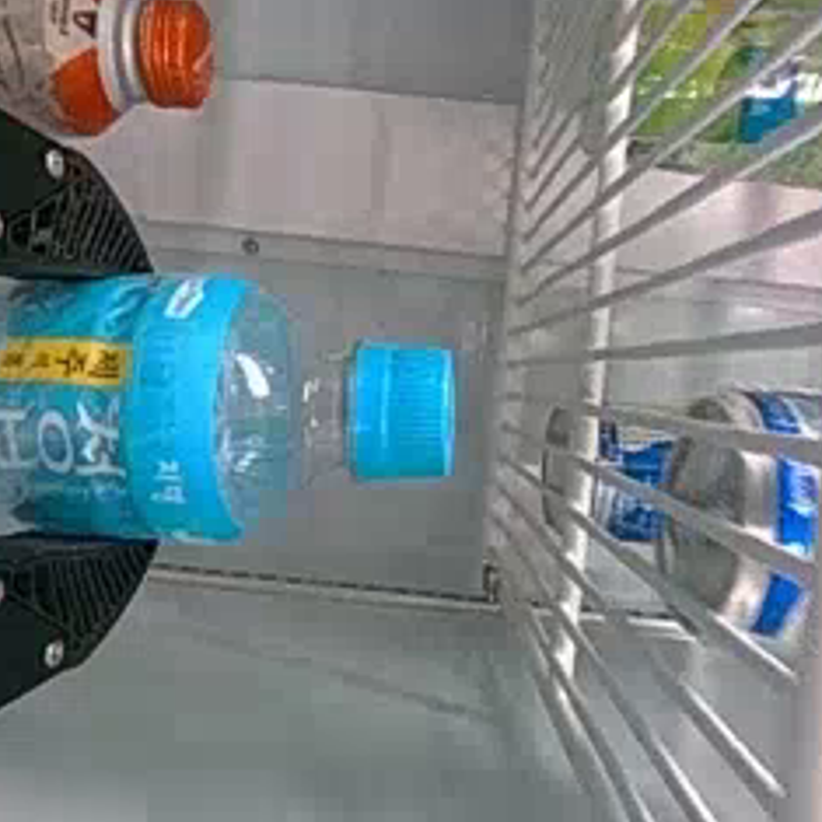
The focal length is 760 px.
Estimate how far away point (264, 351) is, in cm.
16.7
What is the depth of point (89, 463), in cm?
15.1
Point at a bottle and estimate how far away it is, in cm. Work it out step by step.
Location: (110, 407)
Edge pixels: (108, 281), (108, 536)
Apparent size = 536 - 281 = 255 px
True size ~ 5.4 cm
Depth = focal length * true size / apparent size = 760 * 5.4 / 255 = 16.1 cm
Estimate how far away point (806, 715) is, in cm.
9.2
